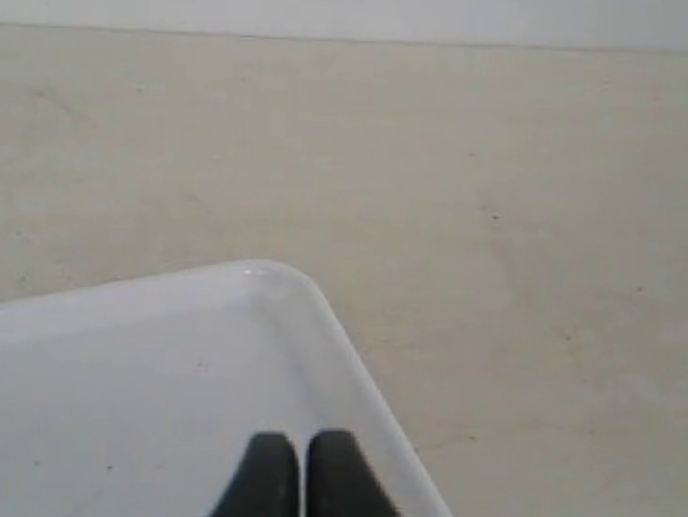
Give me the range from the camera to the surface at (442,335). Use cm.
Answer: 41.7 centimetres.
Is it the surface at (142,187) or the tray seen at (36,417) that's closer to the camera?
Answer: The tray seen at (36,417).
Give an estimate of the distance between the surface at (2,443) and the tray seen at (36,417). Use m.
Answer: 0.016 metres.
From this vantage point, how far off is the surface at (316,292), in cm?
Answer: 41.3 centimetres.
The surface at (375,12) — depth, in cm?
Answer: 67.1 centimetres.
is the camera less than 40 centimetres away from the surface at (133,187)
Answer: No.
